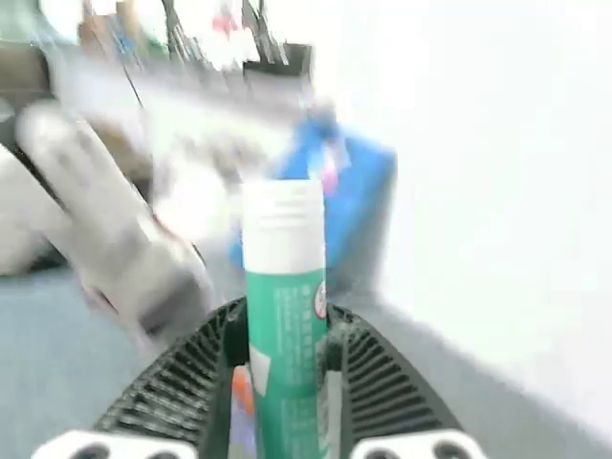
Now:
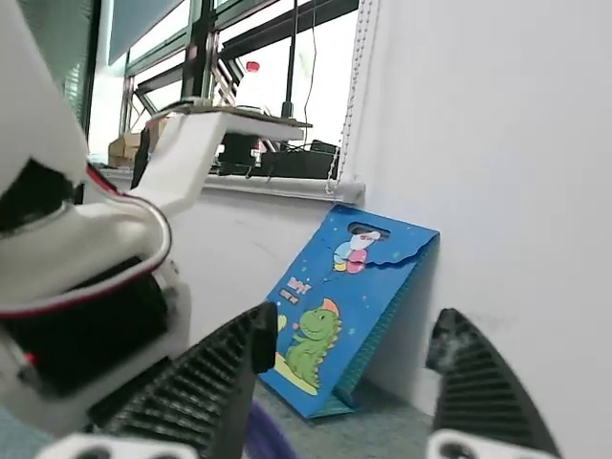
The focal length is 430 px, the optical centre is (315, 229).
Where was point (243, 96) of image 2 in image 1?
out of view
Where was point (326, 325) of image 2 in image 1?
hidden
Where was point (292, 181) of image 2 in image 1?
[272, 94]
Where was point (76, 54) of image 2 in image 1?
out of view
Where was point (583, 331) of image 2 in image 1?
[499, 240]
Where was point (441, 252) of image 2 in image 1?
[398, 173]
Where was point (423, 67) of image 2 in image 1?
out of view
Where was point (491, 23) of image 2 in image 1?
out of view
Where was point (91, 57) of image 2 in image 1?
out of view
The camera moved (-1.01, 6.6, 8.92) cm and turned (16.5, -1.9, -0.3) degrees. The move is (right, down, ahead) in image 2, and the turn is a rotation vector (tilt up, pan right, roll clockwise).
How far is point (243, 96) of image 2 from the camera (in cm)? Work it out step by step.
In image 1: out of view, so can't triangulate
Depth: about 91.0 cm
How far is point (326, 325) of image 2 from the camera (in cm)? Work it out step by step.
In image 1: hidden, so can't triangulate
Depth: about 53.0 cm
